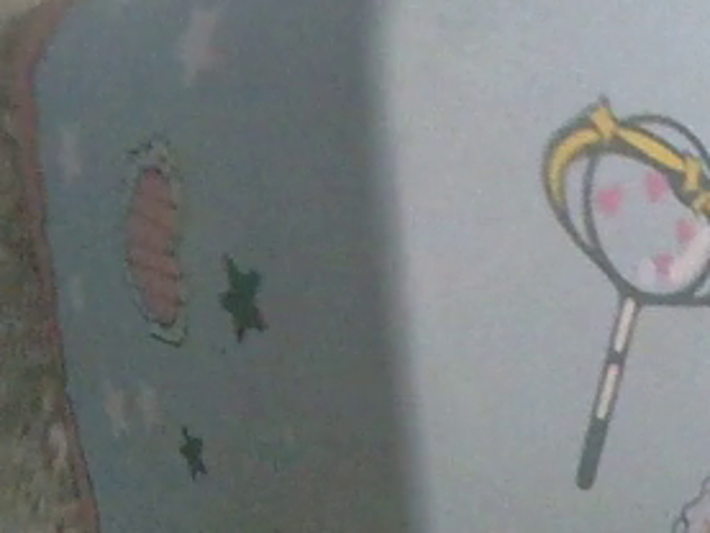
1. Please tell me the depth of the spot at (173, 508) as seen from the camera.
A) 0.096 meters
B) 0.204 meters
A)
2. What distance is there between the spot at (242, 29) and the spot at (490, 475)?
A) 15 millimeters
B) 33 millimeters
B)
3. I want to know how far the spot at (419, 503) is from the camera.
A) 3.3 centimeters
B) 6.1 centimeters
B)
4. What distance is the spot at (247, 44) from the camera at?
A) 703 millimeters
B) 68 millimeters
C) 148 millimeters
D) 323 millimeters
B)
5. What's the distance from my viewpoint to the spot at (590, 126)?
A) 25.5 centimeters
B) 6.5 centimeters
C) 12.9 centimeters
B)
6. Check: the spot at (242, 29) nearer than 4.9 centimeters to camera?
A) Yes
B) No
B)
